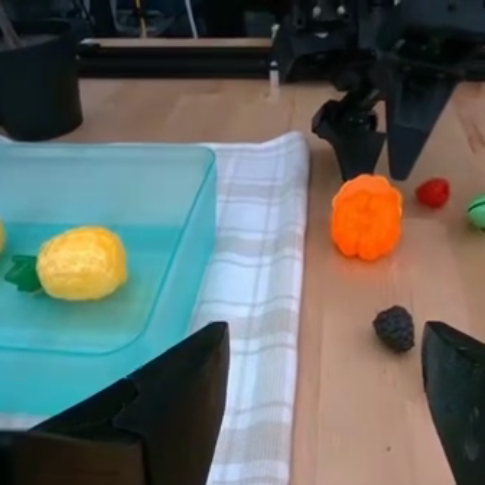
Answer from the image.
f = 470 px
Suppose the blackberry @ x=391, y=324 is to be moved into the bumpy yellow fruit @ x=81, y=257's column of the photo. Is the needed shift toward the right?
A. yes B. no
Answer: B
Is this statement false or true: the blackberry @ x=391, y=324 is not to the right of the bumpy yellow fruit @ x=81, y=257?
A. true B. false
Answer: B
